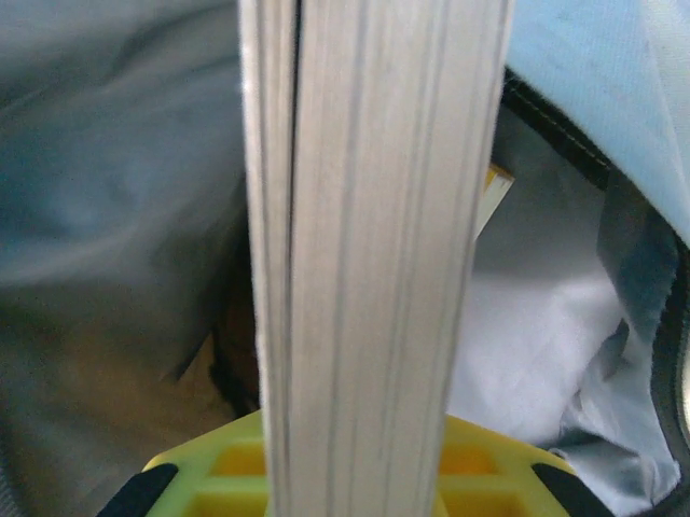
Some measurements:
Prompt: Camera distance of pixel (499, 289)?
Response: around 17.3 cm

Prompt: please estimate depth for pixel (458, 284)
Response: around 4.8 cm

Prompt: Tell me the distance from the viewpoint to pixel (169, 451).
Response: around 6.8 cm

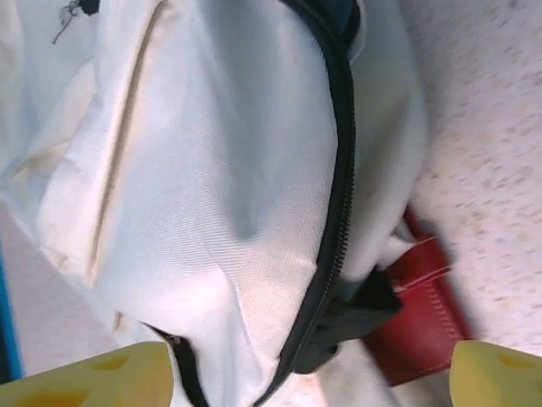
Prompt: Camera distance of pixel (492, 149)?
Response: around 20.1 cm

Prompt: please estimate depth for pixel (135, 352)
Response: around 8.6 cm

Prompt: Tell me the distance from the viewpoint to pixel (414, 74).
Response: around 20.0 cm

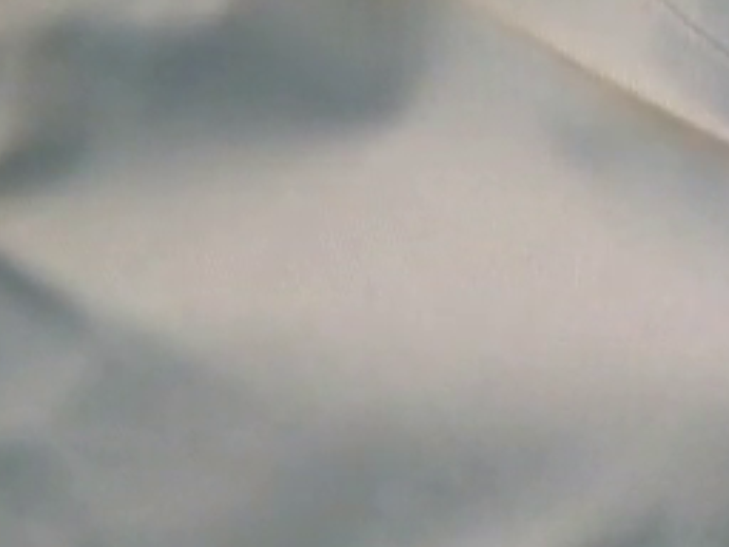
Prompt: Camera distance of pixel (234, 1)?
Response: around 20.4 cm

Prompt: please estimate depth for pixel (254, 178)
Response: around 20.3 cm

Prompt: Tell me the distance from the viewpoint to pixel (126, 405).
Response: around 19.8 cm

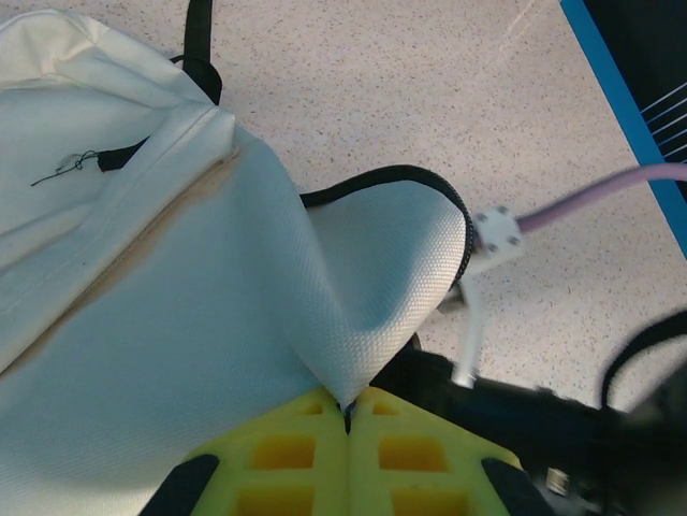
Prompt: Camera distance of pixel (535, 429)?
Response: around 15.7 cm

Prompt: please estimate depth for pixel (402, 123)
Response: around 47.0 cm

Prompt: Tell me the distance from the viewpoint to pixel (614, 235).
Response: around 51.3 cm

